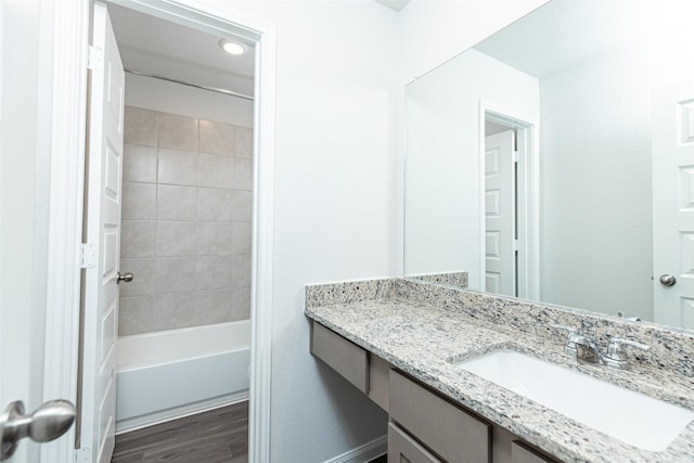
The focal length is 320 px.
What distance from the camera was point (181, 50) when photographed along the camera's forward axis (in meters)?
2.10

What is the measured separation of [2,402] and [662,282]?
4.43ft

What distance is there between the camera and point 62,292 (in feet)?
3.44

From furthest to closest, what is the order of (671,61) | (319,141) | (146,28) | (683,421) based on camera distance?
(146,28) → (319,141) → (671,61) → (683,421)

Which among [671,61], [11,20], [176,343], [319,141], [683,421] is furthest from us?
[176,343]

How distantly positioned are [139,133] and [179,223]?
730 millimetres

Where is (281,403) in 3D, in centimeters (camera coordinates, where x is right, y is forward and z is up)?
(-28, 138, -75)

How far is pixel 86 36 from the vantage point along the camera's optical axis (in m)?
1.13

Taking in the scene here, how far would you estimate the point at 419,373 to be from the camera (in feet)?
2.67

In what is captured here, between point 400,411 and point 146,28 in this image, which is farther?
point 146,28

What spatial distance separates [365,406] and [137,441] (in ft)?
4.22

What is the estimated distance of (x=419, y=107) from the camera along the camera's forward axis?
1.65 metres

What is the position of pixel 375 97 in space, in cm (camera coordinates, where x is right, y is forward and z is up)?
(15, 166, 70)

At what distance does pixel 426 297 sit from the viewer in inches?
59.3

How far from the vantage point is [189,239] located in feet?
8.54

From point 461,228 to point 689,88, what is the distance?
845 mm

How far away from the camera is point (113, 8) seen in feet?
5.48

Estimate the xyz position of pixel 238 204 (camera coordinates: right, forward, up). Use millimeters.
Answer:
(-967, 2820, 240)

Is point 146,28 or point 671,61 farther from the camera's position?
point 146,28

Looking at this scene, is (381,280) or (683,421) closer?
(683,421)

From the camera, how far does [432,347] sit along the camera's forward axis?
0.96 m

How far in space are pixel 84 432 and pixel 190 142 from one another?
6.77ft

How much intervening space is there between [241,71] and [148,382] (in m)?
2.19
